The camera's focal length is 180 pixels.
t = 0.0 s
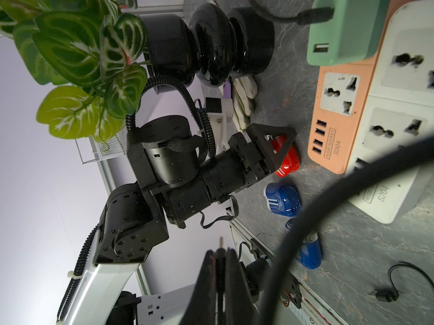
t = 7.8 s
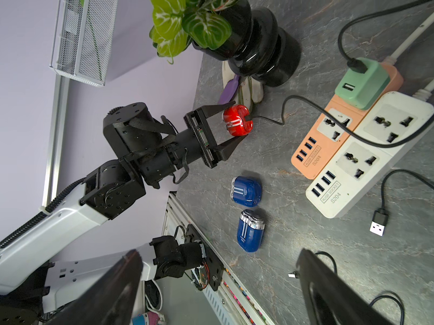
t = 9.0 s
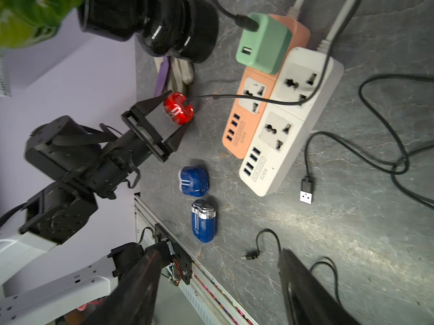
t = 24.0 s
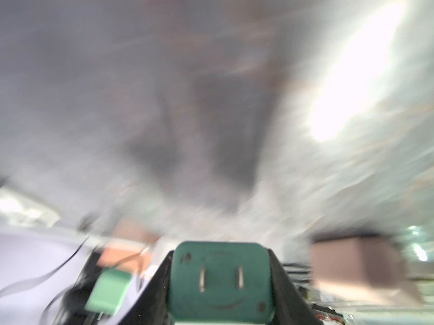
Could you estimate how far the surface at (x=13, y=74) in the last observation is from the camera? 78mm.
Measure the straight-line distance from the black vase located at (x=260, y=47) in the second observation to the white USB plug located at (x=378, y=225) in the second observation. 283mm.
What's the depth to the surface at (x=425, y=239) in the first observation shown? 167mm.
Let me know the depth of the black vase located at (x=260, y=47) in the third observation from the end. 288mm.
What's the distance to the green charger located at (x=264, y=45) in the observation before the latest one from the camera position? 167mm.
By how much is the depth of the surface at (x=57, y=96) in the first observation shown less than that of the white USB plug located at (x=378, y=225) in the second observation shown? 88mm.
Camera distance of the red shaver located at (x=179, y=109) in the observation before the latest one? 332mm.
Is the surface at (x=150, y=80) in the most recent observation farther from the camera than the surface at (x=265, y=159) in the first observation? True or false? False.
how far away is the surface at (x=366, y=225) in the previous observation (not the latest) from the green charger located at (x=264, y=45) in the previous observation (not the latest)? 190mm.
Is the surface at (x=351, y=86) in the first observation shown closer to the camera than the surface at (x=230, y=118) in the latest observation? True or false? False.
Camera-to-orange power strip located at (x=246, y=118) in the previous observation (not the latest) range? 235mm.
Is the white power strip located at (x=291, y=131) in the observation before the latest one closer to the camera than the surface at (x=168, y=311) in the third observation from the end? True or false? True.
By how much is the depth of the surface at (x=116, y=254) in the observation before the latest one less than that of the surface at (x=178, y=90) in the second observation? 237mm.
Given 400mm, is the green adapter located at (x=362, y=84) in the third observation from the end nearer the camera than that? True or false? True.
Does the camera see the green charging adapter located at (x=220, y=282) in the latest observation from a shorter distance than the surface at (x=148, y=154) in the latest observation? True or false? True.
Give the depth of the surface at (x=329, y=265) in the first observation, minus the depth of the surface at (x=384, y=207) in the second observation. 70mm.
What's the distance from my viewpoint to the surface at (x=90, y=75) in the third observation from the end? 459mm.
